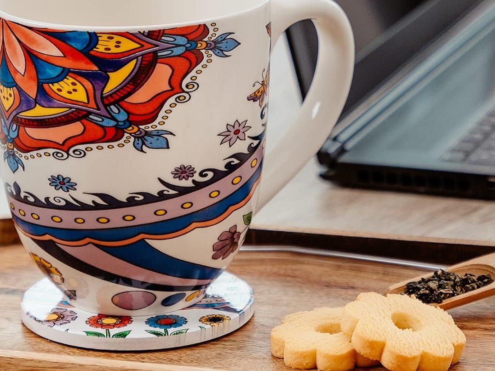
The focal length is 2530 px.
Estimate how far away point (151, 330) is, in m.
0.913
